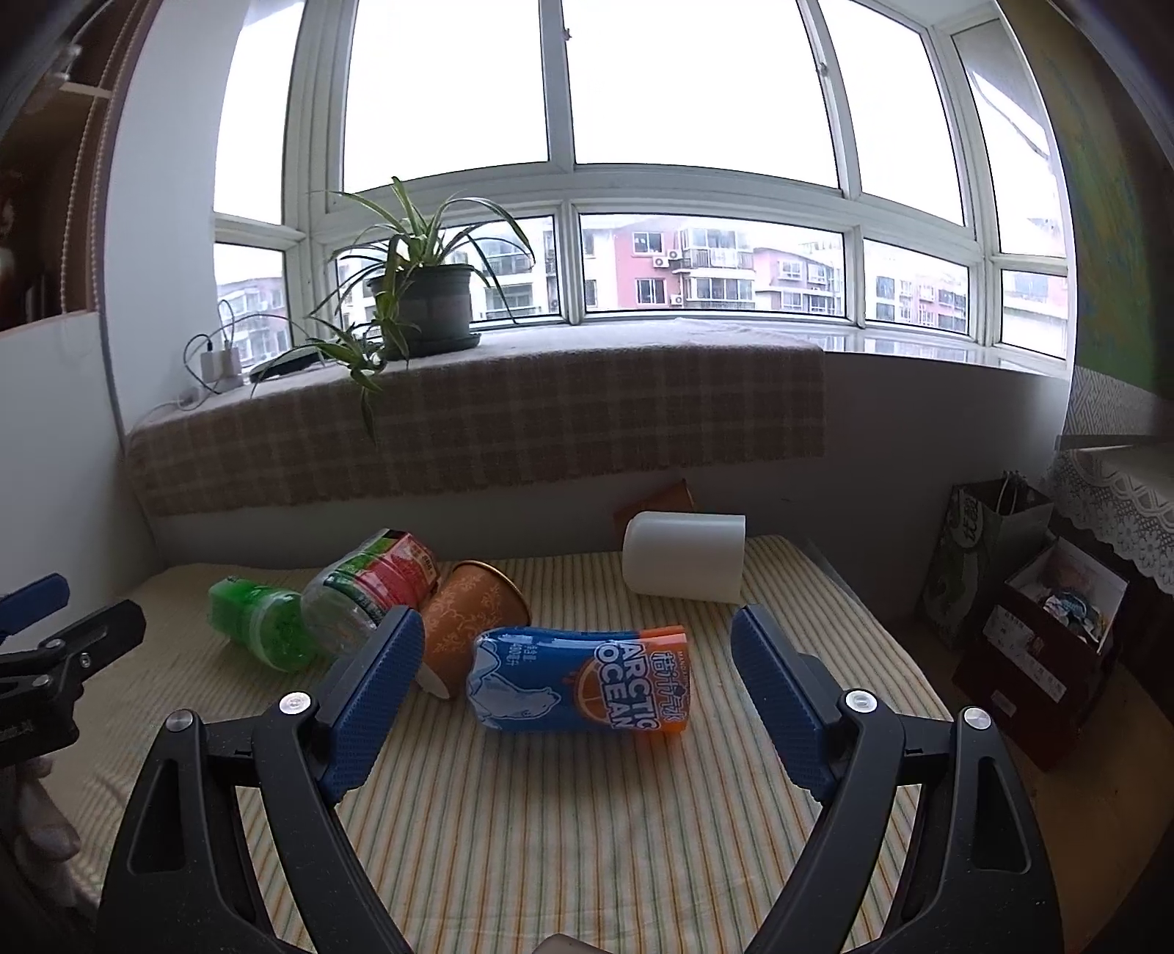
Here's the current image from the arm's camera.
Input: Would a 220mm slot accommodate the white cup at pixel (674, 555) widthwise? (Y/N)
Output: Y.
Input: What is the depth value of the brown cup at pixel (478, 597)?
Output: 290mm.
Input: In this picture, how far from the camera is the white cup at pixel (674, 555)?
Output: 340mm.
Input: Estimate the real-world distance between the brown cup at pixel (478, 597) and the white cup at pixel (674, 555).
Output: 151mm.
